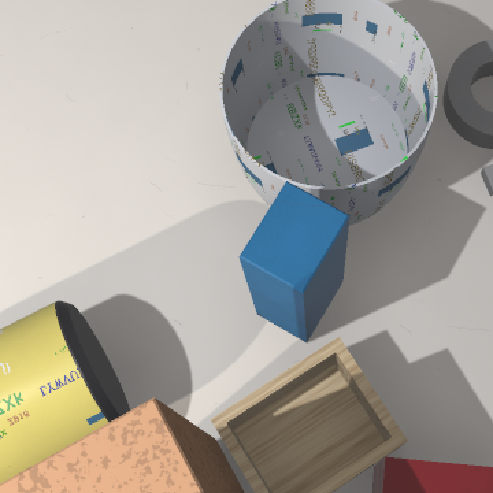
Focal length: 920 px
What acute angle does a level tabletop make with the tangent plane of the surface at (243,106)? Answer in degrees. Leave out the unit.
84
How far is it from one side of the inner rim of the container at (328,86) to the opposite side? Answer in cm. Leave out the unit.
10
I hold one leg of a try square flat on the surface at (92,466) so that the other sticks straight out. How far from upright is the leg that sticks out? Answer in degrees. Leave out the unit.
0
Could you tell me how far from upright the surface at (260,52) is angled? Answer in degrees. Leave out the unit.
3
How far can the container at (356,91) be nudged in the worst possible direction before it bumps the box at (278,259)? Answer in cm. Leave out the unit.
1
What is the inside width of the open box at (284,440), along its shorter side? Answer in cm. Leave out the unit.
5
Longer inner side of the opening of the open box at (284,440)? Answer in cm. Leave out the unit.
6
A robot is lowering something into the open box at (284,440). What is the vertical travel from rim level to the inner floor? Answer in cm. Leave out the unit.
4
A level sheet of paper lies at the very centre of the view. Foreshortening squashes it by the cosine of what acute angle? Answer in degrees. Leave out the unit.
17
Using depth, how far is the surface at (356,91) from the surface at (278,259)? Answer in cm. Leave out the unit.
17
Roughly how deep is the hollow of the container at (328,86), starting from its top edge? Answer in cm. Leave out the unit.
8
